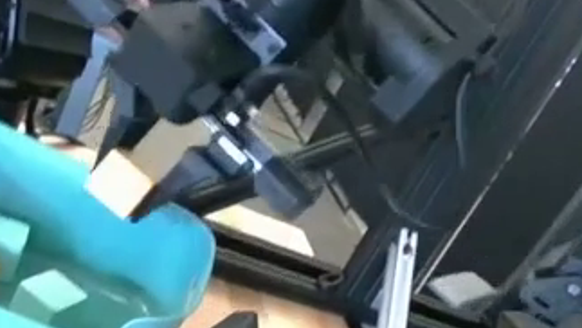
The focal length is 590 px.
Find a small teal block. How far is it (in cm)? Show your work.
Location: (47, 294)
Edge pixels: (24, 281), (63, 313)
Span in pixels = sqrt((63 - 24)^2 + (313 - 281)^2) = 50 px
Real span: about 2.9 cm
Distance from the camera = focal length * real span / span in pixels = 590 * 2.9 / 50 = 34.2 cm
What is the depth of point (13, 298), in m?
0.340
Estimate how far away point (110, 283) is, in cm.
42.9
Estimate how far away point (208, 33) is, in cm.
29.6
